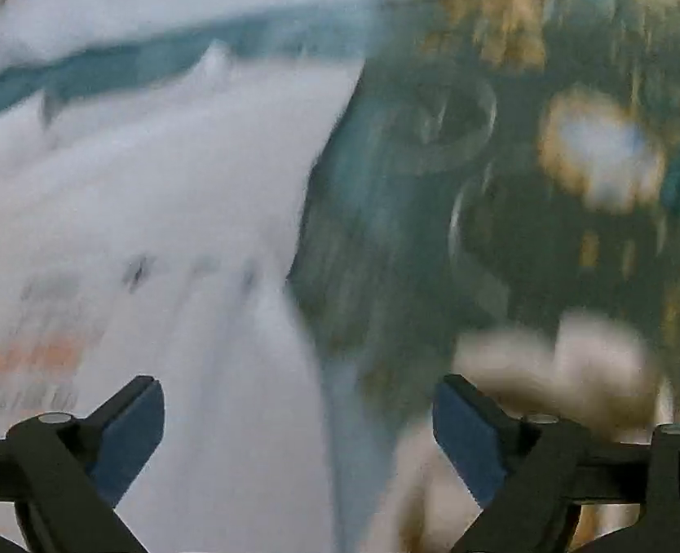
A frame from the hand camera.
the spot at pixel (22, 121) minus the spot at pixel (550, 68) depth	5.9 centimeters
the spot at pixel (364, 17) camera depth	41.3 centimeters
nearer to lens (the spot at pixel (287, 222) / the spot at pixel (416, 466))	the spot at pixel (416, 466)
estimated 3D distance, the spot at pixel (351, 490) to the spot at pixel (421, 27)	30.7 centimeters
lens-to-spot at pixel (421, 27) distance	39.4 centimeters
